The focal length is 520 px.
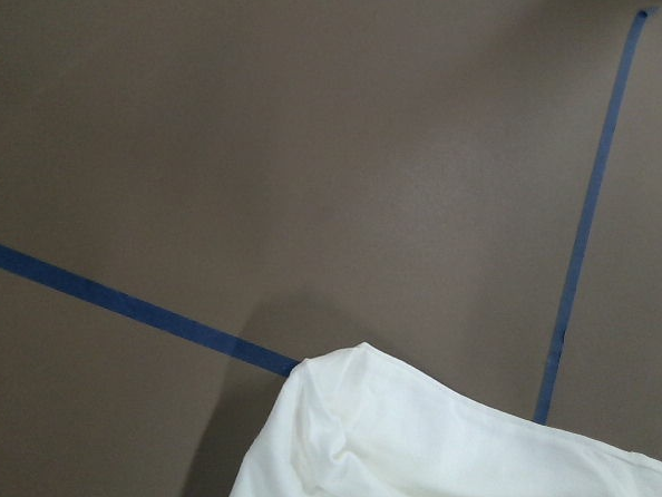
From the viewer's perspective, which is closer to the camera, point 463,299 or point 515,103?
point 463,299

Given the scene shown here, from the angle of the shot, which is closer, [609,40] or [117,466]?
[117,466]

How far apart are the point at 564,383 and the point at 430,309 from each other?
0.11 meters

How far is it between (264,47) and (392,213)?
0.397 ft

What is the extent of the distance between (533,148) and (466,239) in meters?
0.09

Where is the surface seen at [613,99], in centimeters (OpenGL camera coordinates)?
(20.7, 10.9, -38.3)

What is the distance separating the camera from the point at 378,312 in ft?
0.98

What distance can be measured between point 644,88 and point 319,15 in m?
0.26

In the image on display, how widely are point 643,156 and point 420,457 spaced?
0.28 metres

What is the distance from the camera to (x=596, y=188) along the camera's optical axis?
36.6cm

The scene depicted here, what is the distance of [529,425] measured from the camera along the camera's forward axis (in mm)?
319

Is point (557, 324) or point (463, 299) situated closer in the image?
point (463, 299)

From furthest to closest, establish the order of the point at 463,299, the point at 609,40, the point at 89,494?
the point at 609,40, the point at 463,299, the point at 89,494

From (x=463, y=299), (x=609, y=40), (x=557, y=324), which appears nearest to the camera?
(x=463, y=299)

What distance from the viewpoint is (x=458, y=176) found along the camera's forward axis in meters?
0.33

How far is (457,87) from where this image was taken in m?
0.34

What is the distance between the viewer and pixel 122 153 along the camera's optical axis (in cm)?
26.3

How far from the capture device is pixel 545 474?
0.31 meters

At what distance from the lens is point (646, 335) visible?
0.36 m

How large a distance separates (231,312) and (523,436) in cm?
19.1

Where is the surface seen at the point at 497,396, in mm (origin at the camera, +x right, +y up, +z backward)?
(102, -90, -317)

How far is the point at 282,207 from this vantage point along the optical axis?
11.31 inches

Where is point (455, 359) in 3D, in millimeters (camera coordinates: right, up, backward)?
(74, -66, -310)
